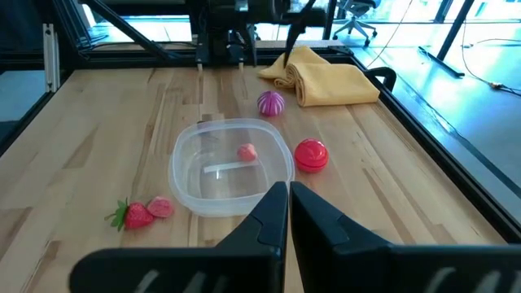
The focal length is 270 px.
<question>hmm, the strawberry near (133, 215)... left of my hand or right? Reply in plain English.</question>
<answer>To line up with the strawberry near (133, 215), the gripper must shift left.</answer>
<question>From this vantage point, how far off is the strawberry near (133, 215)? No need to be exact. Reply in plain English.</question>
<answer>The image puts the strawberry near (133, 215) at a depth of 33 cm.</answer>
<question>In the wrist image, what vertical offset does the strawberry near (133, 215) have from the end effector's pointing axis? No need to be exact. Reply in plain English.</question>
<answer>In the eye-in-hand camera, the up/down gap between the gripper's aim and the strawberry near (133, 215) is 14 cm down.</answer>
